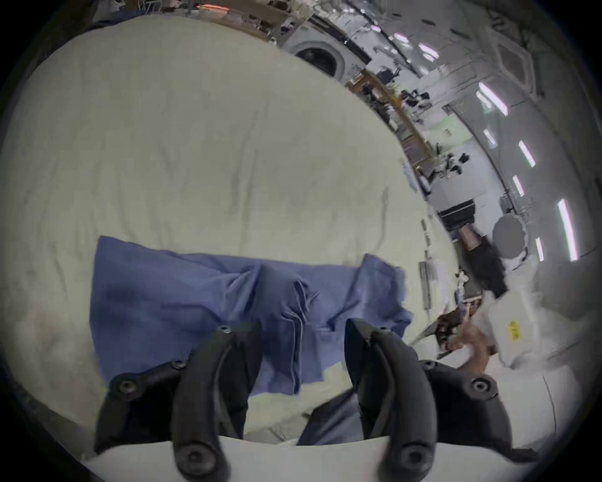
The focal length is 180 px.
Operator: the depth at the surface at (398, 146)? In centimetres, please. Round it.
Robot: 96 centimetres
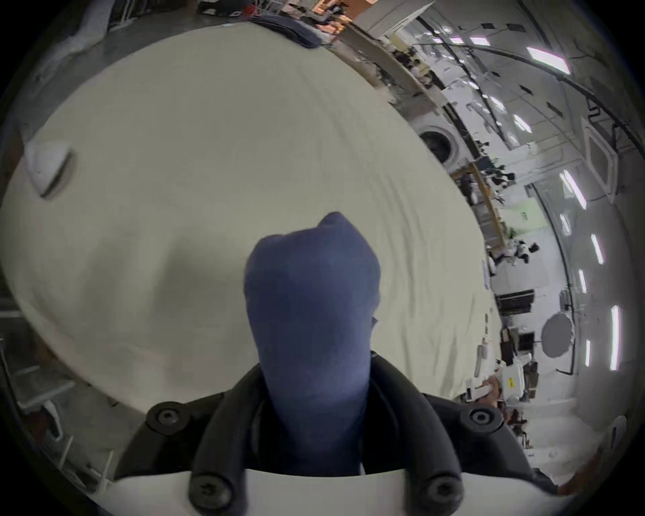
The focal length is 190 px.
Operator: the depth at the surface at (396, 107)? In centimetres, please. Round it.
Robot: 126 centimetres
